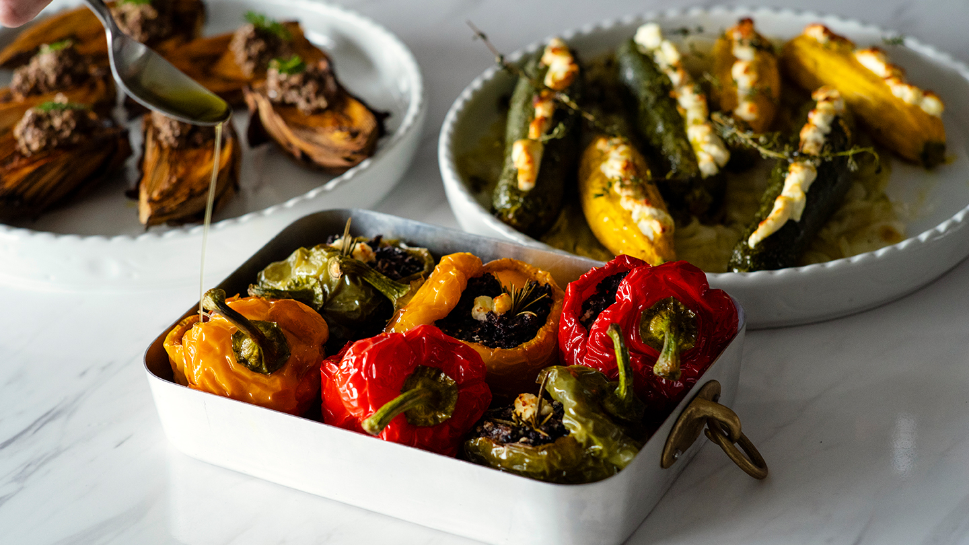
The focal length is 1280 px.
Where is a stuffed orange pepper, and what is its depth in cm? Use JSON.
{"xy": [492, 315], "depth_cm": 60.8}
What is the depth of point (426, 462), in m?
0.551
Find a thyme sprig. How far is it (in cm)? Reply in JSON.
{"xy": [780, 151], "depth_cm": 73.3}
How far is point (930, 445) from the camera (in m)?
0.611
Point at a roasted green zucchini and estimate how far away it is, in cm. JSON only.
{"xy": [539, 145], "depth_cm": 73.7}
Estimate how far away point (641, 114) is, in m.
0.795
